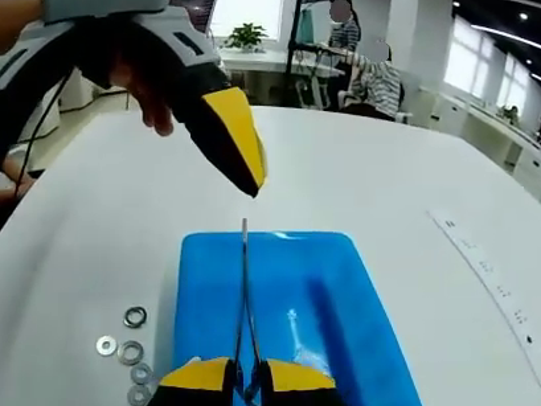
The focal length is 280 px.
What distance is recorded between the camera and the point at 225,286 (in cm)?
20.8

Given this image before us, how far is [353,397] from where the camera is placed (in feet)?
0.468

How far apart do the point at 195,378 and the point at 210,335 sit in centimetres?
10.4

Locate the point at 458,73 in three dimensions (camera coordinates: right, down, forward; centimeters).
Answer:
(328.5, -235.4, 368.9)

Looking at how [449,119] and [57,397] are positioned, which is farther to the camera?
[449,119]

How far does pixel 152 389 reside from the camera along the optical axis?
5.35 inches

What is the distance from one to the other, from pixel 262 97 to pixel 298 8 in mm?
1225

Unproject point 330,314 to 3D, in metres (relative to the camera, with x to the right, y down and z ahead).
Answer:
(0.047, 0.084, 0.199)

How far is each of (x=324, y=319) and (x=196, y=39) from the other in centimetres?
20.8

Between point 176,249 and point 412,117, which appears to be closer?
point 176,249

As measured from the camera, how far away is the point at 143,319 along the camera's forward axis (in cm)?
17.8

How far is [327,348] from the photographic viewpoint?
0.580 ft

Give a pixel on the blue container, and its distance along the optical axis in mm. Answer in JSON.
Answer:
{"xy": [360, 322], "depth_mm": 162}

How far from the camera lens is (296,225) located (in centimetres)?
29.7

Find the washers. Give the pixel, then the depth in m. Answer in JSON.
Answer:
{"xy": [131, 351], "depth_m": 0.155}

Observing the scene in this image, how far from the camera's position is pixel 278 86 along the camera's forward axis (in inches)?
95.15

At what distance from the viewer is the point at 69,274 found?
7.81 inches

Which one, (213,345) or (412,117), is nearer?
(213,345)

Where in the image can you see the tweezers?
[245, 288]

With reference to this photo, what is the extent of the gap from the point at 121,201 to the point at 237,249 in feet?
0.613
